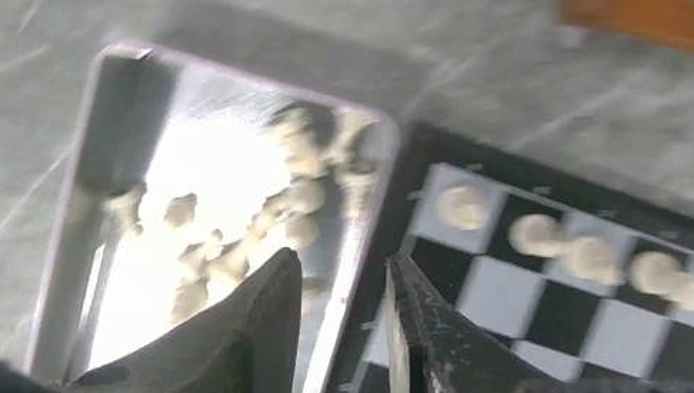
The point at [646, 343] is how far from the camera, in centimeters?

It's about 28.2 cm away.

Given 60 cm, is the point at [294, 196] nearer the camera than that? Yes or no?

Yes.

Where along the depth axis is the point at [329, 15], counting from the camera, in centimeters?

Maybe 27.4 cm.

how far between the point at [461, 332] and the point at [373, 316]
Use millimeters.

Roughly 191 mm in a straight line.

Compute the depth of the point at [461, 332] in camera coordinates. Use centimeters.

9.3 cm or so.

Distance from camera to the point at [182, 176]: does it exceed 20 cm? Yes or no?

Yes.

